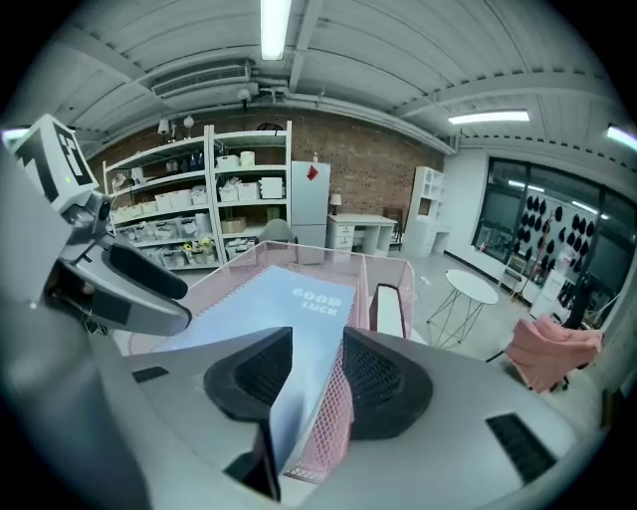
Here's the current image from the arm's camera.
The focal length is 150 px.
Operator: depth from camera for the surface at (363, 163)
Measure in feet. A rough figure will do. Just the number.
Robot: 8
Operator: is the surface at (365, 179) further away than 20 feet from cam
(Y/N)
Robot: N.
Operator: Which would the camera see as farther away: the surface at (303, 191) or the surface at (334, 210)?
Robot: surface at (334, 210)
